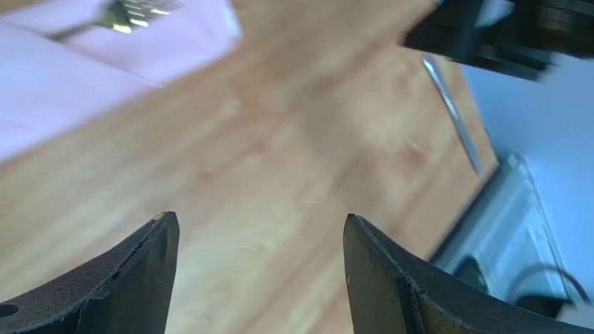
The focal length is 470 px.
The gap between the jaw tips and the fork is about 261 mm.
